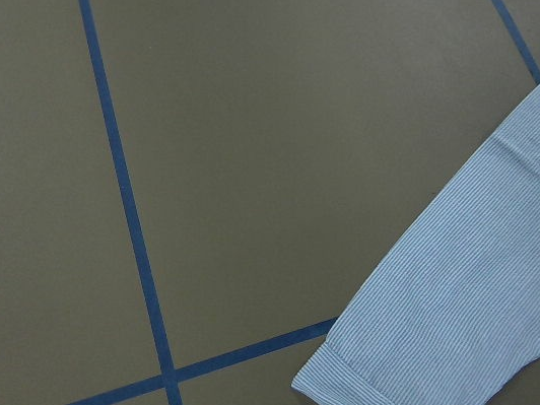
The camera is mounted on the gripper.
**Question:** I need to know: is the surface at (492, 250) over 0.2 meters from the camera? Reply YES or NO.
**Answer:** YES.

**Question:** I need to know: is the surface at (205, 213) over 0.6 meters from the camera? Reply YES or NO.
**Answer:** NO.

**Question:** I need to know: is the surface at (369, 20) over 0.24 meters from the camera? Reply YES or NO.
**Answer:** YES.

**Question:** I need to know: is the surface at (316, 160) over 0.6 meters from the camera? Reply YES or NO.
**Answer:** NO.

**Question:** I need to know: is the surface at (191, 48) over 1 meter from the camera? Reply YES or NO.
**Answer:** NO.

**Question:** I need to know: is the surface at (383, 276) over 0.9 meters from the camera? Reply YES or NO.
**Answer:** NO.

